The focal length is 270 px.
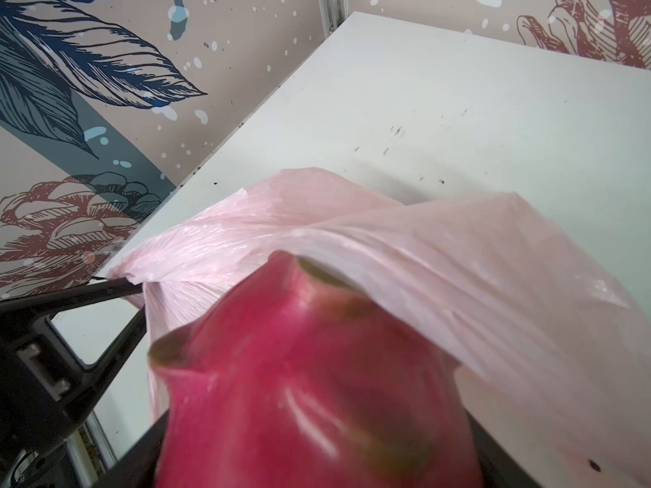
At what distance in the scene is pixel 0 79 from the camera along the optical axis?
281 millimetres

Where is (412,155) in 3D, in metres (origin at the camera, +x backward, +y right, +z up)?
(-0.364, 0.115, 0.110)

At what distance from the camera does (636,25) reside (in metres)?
0.340

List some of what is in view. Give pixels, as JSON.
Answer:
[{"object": "dragon fruit", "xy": [308, 371]}]

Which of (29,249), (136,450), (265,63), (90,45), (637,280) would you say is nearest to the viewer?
(136,450)

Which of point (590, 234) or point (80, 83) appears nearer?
point (590, 234)

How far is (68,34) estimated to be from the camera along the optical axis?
0.303 m

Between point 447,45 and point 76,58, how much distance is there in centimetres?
51.8

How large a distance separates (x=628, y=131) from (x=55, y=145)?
694 millimetres

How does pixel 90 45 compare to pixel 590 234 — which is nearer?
pixel 590 234

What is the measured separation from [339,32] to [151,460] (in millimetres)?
620

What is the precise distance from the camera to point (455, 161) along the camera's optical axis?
1.141 feet

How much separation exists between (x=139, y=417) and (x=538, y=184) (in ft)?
1.642

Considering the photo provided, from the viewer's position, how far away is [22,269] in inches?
14.60

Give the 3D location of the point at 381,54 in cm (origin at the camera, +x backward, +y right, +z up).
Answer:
(-46.2, 9.4, 30.1)

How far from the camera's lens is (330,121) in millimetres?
421

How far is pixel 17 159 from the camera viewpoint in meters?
0.318

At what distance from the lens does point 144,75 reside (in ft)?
1.239
